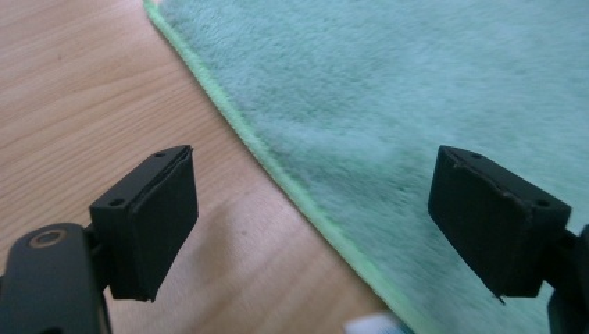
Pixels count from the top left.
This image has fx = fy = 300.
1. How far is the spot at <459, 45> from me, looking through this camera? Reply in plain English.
That's 15.1cm.
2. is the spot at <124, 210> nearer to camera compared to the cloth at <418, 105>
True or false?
True.
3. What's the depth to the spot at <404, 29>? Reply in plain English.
Its depth is about 15.6cm.
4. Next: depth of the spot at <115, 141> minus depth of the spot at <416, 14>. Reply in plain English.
Looks like -3.4cm.
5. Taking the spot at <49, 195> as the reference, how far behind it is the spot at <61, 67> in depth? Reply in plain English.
2.8cm, approximately.
